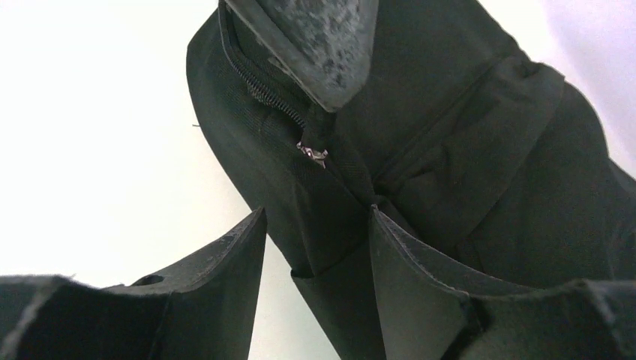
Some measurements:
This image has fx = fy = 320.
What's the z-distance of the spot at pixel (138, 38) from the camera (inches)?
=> about 10.4 in
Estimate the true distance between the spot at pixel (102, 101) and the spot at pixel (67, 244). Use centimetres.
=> about 10.5 cm
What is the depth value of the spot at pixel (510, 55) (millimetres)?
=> about 279 mm
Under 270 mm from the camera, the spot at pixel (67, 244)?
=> yes
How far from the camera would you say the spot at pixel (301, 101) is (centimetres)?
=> about 13.8 cm
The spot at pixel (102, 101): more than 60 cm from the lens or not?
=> no
